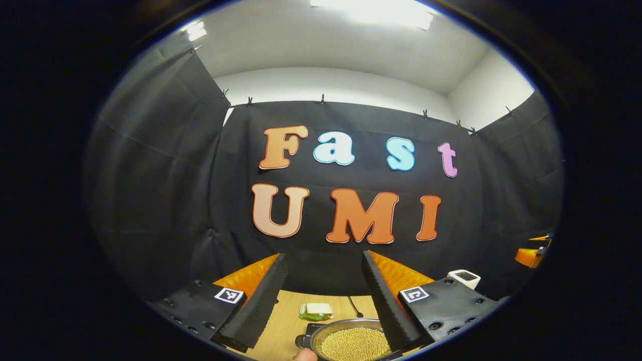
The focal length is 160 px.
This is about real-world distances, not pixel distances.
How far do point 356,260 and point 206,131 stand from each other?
1.126m

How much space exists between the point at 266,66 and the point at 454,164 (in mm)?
3389

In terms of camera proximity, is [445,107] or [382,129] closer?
[382,129]

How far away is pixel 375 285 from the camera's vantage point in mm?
89

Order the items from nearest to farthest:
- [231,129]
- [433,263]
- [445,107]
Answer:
1. [433,263]
2. [231,129]
3. [445,107]

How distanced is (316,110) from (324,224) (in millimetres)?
806

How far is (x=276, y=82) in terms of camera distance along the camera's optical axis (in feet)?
6.754

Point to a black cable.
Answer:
[357,312]

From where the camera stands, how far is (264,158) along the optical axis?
2.861 ft

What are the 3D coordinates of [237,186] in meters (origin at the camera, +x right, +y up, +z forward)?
(-0.473, -0.033, 0.831)

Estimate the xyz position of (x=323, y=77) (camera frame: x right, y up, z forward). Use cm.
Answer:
(5.4, 184.4, 200.9)

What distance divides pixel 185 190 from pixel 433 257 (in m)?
1.362

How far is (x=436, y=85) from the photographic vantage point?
169.2 cm

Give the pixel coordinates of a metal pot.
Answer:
[353, 342]

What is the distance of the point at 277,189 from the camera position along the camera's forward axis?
80.9 cm

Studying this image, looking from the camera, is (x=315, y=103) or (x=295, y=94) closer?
(x=315, y=103)

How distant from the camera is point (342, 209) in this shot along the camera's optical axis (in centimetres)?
75.1

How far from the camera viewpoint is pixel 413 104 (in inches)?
72.52

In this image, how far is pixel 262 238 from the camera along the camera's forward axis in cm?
75.3
